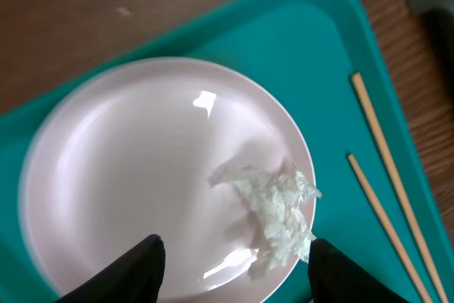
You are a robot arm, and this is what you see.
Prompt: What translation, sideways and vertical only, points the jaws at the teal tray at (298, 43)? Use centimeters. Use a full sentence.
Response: Aiming the tool tip at the teal tray without moving forward requires 4.4 cm to the right and 5.6 cm up.

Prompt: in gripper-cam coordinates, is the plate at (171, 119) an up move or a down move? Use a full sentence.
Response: Going by the hand-eye camera, the hand must shift toward the plate up.

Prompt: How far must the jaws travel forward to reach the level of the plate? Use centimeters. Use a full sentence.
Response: In the pointing direction, the distance still to close between the jaws and the plate is 10.5 cm.

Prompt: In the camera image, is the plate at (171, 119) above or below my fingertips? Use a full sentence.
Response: The plate at (171, 119) appears above the fingertips in the camera image.

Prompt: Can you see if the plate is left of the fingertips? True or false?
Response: True.

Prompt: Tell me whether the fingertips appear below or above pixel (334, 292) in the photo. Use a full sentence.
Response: The fingertips appear above pixel (334, 292) in the photo.

